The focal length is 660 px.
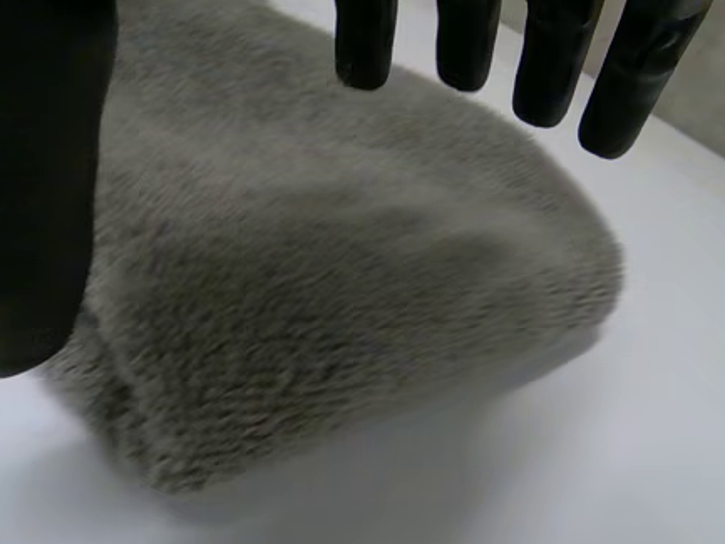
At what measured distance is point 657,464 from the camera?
1.057ft

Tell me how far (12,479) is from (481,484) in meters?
0.188

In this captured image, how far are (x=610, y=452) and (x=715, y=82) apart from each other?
0.480m

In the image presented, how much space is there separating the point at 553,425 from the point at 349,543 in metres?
0.124

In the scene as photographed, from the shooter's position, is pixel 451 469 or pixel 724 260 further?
pixel 724 260

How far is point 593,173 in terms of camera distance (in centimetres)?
53.1

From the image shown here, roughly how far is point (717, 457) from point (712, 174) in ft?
1.158

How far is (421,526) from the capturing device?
10.41 inches

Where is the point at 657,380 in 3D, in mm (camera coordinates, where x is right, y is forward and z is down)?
(163, 366, 61)

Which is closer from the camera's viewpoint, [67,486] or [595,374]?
[67,486]

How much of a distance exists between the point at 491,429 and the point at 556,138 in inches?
12.76

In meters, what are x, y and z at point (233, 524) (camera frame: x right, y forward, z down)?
(-0.049, 0.244, 0.095)

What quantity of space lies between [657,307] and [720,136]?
12.90 inches

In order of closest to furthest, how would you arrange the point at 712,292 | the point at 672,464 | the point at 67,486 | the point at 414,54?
the point at 67,486
the point at 672,464
the point at 712,292
the point at 414,54

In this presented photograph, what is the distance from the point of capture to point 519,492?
0.288 metres

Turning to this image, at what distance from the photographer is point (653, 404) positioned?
1.154ft

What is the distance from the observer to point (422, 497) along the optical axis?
27.4 cm

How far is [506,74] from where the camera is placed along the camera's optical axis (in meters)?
0.649

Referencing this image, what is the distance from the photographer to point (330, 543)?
249mm

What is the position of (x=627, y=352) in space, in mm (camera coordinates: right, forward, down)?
(149, 374, 46)

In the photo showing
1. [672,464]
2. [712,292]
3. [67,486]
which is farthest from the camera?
[712,292]

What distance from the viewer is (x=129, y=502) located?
0.240 m
